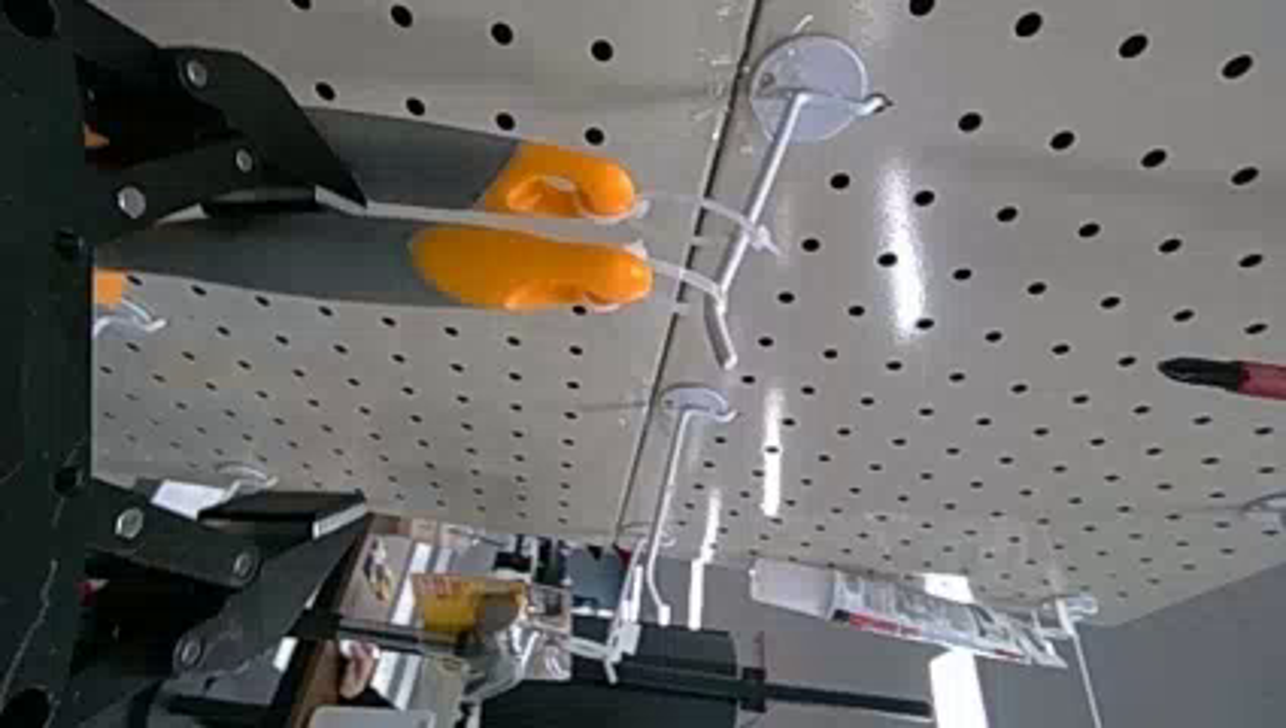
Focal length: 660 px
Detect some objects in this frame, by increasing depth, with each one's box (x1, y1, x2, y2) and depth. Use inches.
- white metal hook: [704, 36, 892, 370]; 7.5 in
- white metal hook: [91, 297, 167, 340]; 12.2 in
- white metal hook: [640, 385, 737, 625]; 12.8 in
- yellow plastic package: [412, 573, 528, 637]; 15.1 in
- white metal hook: [215, 461, 279, 500]; 18.0 in

